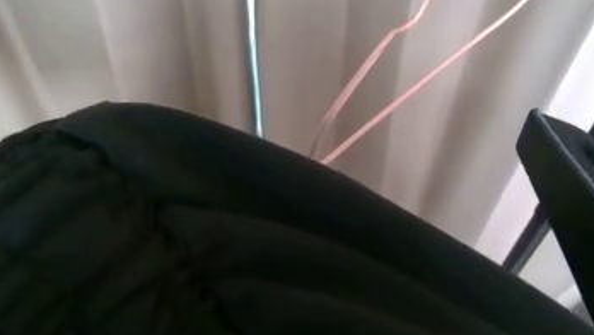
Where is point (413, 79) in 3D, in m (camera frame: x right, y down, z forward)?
(0.150, -0.113, 0.706)

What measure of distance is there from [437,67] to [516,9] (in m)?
0.127

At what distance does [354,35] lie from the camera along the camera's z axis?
0.713m

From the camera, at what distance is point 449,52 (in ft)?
2.279

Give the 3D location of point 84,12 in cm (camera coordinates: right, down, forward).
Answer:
(-30.3, -22.1, 76.9)

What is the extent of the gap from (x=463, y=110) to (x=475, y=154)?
0.248 ft

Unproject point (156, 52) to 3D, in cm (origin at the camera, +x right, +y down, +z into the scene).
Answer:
(-21.0, -17.2, 80.9)

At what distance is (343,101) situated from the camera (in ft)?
2.711

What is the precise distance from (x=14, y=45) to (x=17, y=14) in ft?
0.258

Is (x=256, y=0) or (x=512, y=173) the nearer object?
(x=256, y=0)

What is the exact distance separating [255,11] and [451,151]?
1.285 ft

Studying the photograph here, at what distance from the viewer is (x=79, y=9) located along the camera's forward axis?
766 millimetres

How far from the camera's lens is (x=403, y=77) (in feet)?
2.282

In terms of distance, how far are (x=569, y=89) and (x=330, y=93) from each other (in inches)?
12.52

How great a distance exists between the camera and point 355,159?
88.7 centimetres

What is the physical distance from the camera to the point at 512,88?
69.8 centimetres

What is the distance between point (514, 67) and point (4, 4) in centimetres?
72.3

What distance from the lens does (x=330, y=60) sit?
76.0 cm

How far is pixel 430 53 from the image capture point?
26.85 inches
